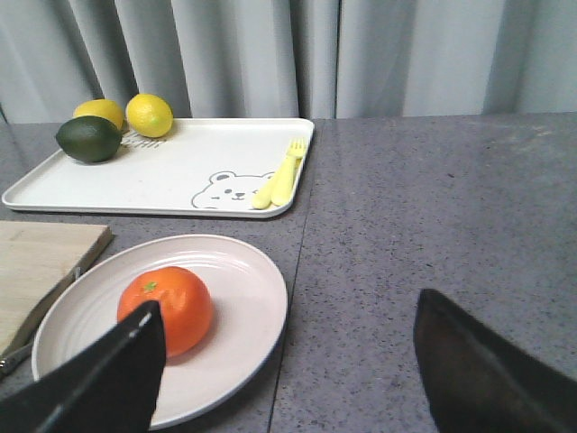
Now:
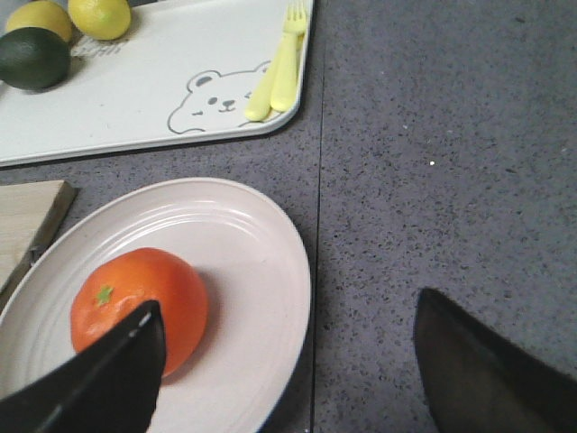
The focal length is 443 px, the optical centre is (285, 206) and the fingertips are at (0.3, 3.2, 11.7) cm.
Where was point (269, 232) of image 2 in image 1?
[260, 277]
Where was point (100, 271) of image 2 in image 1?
[147, 274]
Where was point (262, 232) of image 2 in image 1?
[255, 278]
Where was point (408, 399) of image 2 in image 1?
[342, 390]
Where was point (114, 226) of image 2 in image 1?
[144, 260]
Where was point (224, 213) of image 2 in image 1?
[227, 262]
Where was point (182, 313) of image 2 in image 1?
[196, 313]
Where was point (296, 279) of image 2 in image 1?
[275, 309]
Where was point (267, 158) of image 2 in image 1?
[263, 234]
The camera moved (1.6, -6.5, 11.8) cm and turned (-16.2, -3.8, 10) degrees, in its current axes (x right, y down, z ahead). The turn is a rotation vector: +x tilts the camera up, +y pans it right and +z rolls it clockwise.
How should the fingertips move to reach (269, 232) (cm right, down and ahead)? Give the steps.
Match in image 1: (260, 277)
Lens distortion: small
With the camera's turn undone = (260, 277) rotated by (16.2, 3.8, -10) degrees = (291, 152)
Parallax in y = 152 - 232 = -80 px
Pixels from centre = 152 - 206 = -54 px
Depth = (focal length * move down - pixels from centre * move ahead) / parallax = (443 * (-6.5) - (-54) * 11.8) / (-80) = (-2879.5 - (-637.2)) / (-80) = -2242.3 / (-80) = 28.0 cm
Right of the camera = (x - centre x) * depth / focal length = (269 - 285) * 28.0 / 443 = -1.0 cm
Down from the camera = (y - centre y) * depth / focal length = (232 - 206) * 28.0 / 443 = 1.6 cm
Offset = (right, down, depth) - fingertips = (-1.0, 1.6, 28.0) - (0.3, 3.2, 11.7) = (-1.3, -1.6, 16.3) cm
Is that point where the fingertips would close? no
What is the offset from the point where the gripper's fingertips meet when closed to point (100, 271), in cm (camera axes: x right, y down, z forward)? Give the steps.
Match in image 1: (147, 274)
Lens distortion: small
With the camera's turn undone = (147, 274) rotated by (16.2, 3.8, -10) degrees = (183, 168)
Parallax in y = 168 - 271 = -103 px
Pixels from centre = 168 - 206 = -38 px
Depth = (focal length * move down - pixels from centre * move ahead) / parallax = (443 * (-6.5) - (-38) * 11.8) / (-103) = (-2879.5 - (-448.4)) / (-103) = -2431.1 / (-103) = 23.6 cm
Right of the camera = (x - centre x) * depth / focal length = (100 - 285) * 23.6 / 443 = -9.9 cm
Down from the camera = (y - centre y) * depth / focal length = (271 - 206) * 23.6 / 443 = 3.5 cm
Offset = (right, down, depth) - fingertips = (-9.9, 3.5, 23.6) - (0.3, 3.2, 11.7) = (-10.2, 0.3, 11.9) cm
Is that point where the fingertips would close? no
